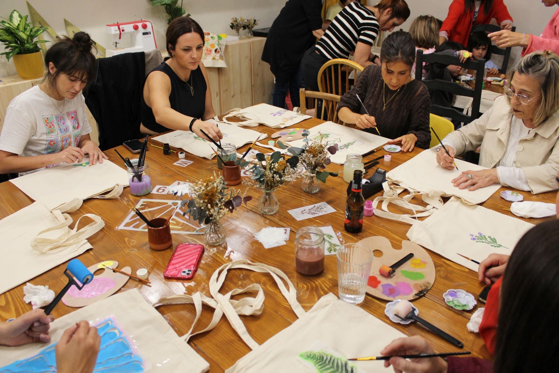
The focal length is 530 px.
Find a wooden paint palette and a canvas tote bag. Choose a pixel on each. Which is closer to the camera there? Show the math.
Wooden paint palette: pixel (403, 276), depth: about 122.9 cm
Canvas tote bag: pixel (73, 185), depth: about 159.9 cm
Compare the depths: 122.9 < 159.9
Closer: wooden paint palette
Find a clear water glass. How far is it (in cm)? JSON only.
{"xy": [353, 272], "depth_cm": 115.5}
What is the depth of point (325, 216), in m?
1.466
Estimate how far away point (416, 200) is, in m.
1.551
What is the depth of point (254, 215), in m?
1.476
